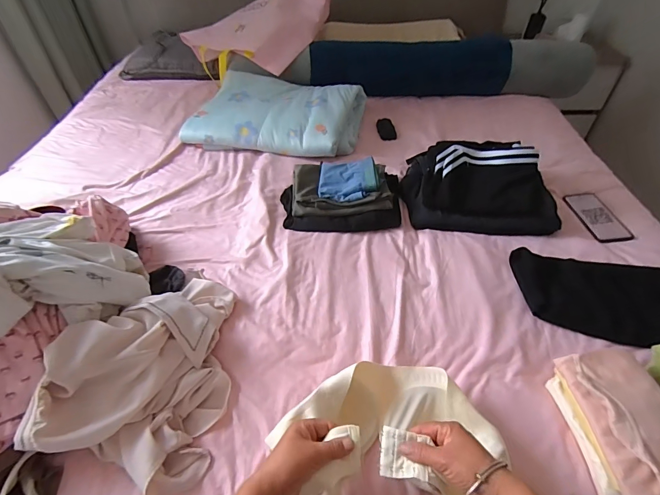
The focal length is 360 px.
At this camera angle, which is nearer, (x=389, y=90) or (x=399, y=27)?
(x=389, y=90)

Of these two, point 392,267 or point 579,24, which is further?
point 579,24

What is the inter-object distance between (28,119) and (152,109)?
0.810 m

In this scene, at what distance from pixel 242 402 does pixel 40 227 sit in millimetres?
467

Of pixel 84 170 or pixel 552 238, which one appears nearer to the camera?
pixel 552 238

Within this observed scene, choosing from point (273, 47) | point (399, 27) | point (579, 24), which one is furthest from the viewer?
point (579, 24)

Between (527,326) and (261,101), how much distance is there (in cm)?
94.3

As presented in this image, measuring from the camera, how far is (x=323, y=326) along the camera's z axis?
670 millimetres

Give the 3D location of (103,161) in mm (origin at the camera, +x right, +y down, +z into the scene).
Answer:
(-690, -261, 1068)

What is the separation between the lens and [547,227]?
82.3 centimetres

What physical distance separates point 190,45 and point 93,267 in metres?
1.148

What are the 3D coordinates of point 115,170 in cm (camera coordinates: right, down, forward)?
(-63.6, -22.8, 103.9)

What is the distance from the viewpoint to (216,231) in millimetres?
850

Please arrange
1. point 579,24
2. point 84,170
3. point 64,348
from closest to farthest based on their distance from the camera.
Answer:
point 64,348 → point 84,170 → point 579,24

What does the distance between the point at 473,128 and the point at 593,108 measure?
3.631ft

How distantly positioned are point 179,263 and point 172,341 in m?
0.242

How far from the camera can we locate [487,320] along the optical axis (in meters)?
0.673

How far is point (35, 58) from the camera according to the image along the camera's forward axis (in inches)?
60.30

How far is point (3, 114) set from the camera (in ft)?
4.978

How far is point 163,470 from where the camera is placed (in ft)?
1.623

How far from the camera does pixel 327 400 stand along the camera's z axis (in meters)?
0.514

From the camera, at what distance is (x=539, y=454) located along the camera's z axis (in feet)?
1.745

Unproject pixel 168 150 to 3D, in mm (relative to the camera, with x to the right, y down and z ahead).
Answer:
(-511, -305, 1115)
